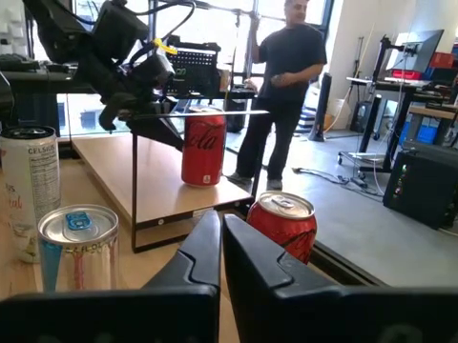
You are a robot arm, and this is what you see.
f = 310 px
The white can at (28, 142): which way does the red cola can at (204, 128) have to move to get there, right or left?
Left.
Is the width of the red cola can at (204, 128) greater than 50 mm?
Yes.
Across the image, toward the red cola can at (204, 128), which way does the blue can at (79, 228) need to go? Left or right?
Right.
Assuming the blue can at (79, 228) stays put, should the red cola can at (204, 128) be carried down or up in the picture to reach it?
Down.
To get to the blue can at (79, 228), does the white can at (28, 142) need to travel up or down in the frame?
Down.
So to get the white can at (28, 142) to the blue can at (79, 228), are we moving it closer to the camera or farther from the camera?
Closer.
